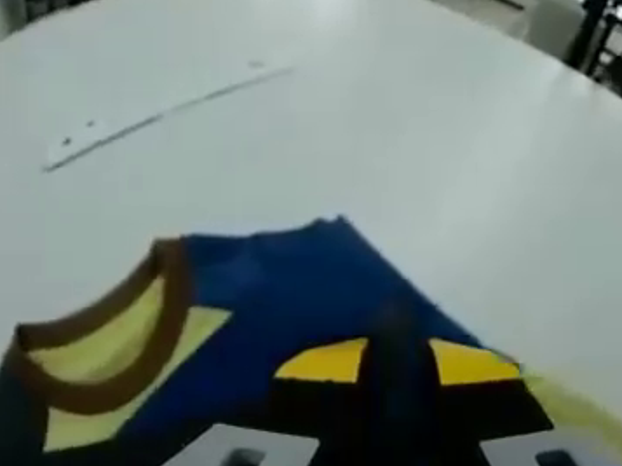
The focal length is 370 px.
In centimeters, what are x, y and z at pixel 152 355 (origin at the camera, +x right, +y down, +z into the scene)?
(-9.0, 6.8, 18.5)

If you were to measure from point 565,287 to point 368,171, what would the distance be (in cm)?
17.5

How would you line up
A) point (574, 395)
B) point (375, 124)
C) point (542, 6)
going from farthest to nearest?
point (542, 6)
point (375, 124)
point (574, 395)

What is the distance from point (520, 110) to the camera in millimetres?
363

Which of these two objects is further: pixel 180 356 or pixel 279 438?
pixel 180 356

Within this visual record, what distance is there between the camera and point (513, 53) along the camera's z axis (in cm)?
48.6

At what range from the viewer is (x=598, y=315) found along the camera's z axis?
0.197 m

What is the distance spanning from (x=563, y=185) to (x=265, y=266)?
10.71 inches

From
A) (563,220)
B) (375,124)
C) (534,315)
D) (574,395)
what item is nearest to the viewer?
(574,395)

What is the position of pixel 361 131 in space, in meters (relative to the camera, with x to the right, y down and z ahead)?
(0.044, -0.090, 0.319)

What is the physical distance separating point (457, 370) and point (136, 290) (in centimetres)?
19.1

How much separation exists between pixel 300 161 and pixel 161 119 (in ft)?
0.494

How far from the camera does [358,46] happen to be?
0.445 metres

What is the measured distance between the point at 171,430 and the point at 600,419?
23.5cm

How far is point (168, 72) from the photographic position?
38.5 centimetres

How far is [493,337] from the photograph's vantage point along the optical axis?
19.6 cm

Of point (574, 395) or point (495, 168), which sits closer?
point (574, 395)

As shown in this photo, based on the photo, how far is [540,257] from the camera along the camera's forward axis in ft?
0.759

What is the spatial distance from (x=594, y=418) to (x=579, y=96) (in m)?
0.467

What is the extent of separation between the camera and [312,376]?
3.63 inches

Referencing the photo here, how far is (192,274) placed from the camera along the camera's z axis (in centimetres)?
21.6

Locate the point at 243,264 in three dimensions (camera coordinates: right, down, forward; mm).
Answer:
(-42, 19, 223)

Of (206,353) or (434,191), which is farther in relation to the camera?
(434,191)
